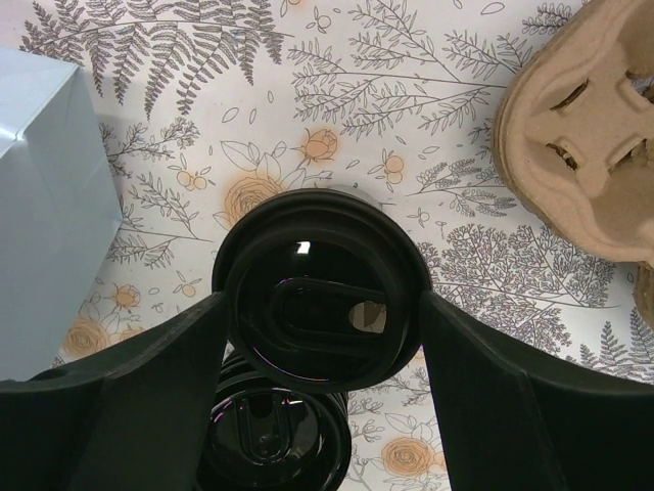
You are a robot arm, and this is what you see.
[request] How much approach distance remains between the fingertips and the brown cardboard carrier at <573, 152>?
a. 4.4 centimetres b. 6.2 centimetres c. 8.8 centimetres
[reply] c
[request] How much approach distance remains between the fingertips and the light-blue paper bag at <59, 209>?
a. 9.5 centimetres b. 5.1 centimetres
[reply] b
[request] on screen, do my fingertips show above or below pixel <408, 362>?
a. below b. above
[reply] b
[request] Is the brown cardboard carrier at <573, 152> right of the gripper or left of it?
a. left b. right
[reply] b
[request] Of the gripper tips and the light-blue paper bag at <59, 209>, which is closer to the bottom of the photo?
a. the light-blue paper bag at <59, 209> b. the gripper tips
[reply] b
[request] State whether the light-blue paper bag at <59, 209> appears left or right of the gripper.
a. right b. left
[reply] b
